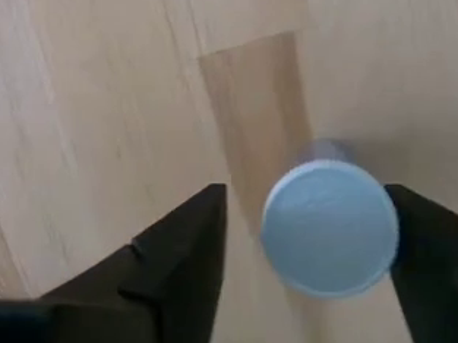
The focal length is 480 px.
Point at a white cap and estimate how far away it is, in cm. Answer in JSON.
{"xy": [329, 227], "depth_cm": 8.8}
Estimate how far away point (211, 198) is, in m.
0.10
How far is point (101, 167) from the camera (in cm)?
16.0
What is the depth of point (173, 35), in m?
0.15
